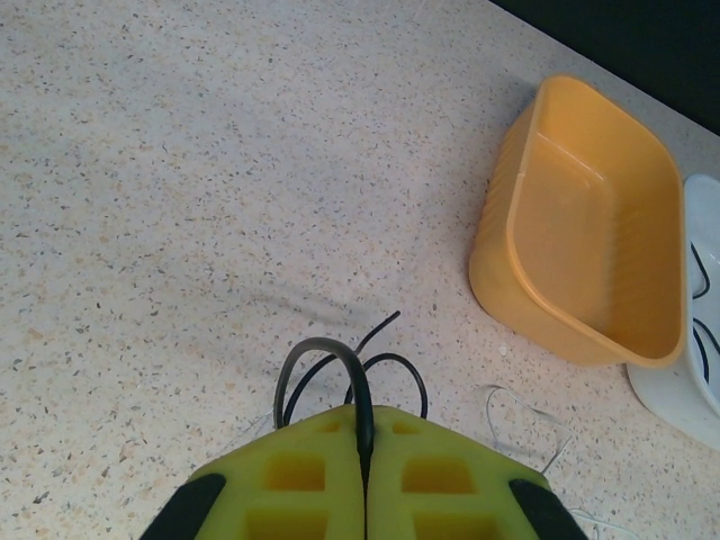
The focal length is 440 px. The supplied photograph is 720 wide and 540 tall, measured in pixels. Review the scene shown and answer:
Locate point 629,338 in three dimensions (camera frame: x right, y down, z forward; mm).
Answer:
(213, 54, 344)

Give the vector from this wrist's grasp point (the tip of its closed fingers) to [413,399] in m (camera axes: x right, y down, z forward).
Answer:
(0.034, 0.051, 0.193)

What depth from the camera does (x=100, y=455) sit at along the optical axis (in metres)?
0.213

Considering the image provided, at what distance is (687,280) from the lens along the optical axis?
0.338 meters

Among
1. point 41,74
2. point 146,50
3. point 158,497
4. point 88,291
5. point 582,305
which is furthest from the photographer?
point 582,305

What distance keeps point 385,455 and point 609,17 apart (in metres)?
0.617

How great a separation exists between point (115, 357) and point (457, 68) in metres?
0.395

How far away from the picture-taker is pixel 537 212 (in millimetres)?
397

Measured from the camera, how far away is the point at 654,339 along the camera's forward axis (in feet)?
1.062

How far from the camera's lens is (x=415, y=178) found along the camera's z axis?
0.360m

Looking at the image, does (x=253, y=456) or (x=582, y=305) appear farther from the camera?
(x=582, y=305)

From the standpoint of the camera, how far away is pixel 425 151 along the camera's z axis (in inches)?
14.78

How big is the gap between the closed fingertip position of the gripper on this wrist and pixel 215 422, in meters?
0.172

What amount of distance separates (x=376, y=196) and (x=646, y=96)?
46.4cm

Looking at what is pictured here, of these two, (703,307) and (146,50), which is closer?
(146,50)

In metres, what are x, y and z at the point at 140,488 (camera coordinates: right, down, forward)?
(-0.108, 0.108, 0.213)

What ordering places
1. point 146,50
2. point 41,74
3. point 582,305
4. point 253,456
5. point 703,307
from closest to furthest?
1. point 253,456
2. point 41,74
3. point 146,50
4. point 582,305
5. point 703,307

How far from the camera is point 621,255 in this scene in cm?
40.2

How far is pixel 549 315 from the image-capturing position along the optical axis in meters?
0.281

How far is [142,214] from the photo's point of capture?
0.264 meters

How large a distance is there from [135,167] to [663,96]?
651mm

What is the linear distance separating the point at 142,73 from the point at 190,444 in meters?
0.246

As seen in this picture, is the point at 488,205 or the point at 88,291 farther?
the point at 488,205

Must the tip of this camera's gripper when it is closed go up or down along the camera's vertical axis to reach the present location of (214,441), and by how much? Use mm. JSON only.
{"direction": "down", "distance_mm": 58}

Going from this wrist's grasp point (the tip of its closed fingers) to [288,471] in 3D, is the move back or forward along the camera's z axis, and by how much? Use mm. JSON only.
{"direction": "back", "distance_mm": 20}

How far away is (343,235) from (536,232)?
0.183 meters

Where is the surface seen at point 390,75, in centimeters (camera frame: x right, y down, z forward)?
(2.8, -17.5, 39.4)
